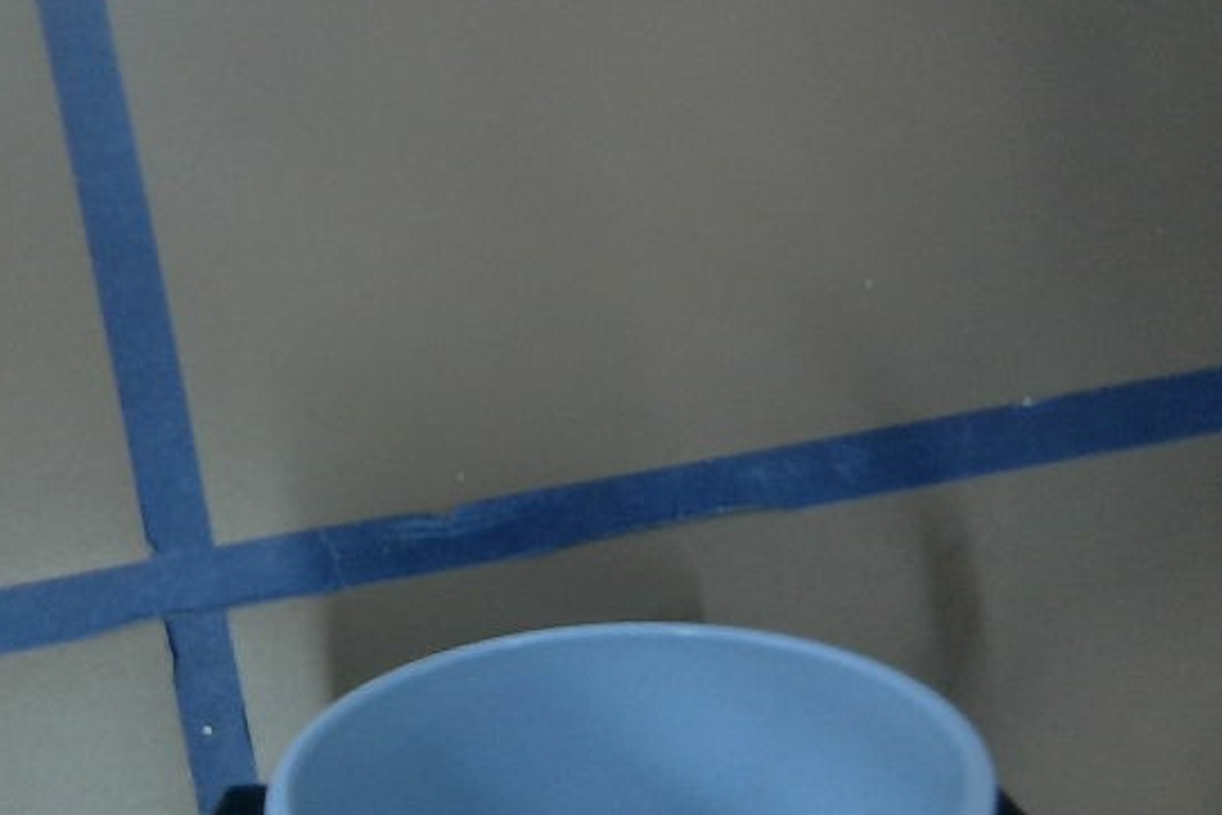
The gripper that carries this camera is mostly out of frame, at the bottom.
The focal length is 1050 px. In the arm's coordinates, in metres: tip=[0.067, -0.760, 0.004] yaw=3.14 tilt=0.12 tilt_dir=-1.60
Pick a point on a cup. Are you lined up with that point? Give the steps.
Cup: pixel (620, 793)
Where the gripper would land: (599, 802)
Gap right in the image ≈ 0.002 m
Gap up in the image ≈ 0.007 m
Image right, in the arm's axes = (cos(yaw), sin(yaw)) = (cos(3.14), sin(3.14)) = (-1.000, 0.002)
Image up, in the arm's axes = (-sin(yaw), cos(yaw)) = (-0.002, -1.000)
Move = gap right * image right + gap up * image up = 0.002 * (-1.000, 0.002) + 0.007 * (-0.002, -1.000) = (-0.002, -0.007) m
Goal = tip + move = (0.067, -0.760) + (-0.002, -0.007) = (0.065, -0.767) m
Length of the move = sqrt((-0.002)^2 + (-0.007)^2) = 0.007 m
Lined up (within 0.02 m)? 0.007 < 0.02, so yes
